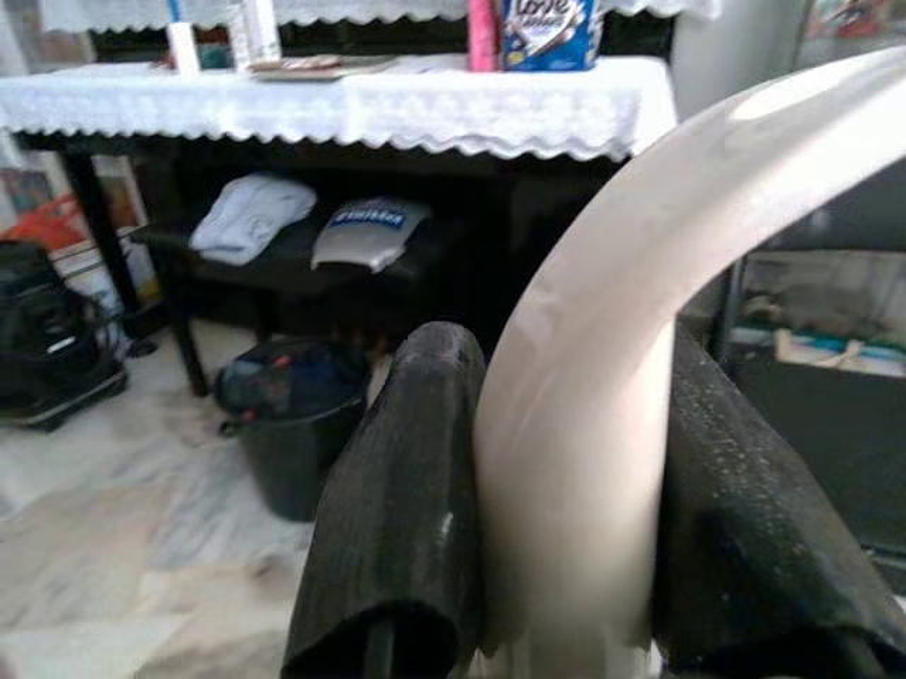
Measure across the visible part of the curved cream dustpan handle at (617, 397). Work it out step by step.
True size ≈ 7.8 cm
Edge pixels: (488, 631), (796, 76)
Apparent size = √((796 − 488)² + (631 − 76)²) = 635 px
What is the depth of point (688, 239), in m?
0.064
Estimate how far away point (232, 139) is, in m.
1.075
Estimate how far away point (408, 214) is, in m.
1.070
